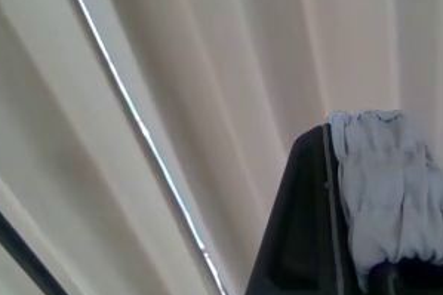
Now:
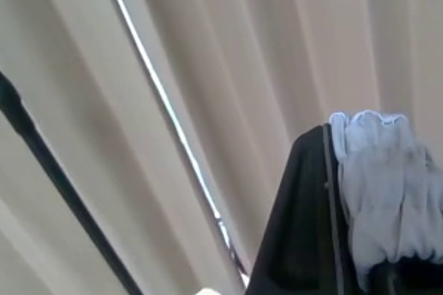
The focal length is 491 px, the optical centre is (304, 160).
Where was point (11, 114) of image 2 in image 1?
out of view
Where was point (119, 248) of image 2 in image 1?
out of view
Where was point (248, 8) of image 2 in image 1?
[253, 42]
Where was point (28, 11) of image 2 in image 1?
out of view
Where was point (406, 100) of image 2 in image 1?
[429, 140]
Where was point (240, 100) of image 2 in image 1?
[240, 140]
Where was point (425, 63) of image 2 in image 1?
out of view
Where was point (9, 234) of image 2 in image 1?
out of view
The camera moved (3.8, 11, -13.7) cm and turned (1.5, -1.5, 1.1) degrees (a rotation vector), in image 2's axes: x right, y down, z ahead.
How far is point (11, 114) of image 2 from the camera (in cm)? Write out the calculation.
Same point in image 1: out of view, so can't triangulate
Estimated depth ≈ 68.2 cm
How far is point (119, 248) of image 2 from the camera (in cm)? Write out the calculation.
Same point in image 1: out of view, so can't triangulate
Estimated depth ≈ 111.2 cm
